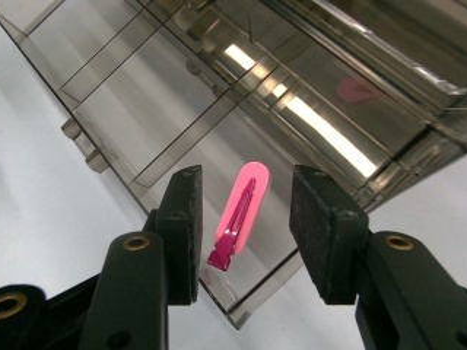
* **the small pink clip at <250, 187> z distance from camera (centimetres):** 14.5
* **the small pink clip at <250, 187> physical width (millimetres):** 14
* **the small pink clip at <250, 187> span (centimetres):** 5.0
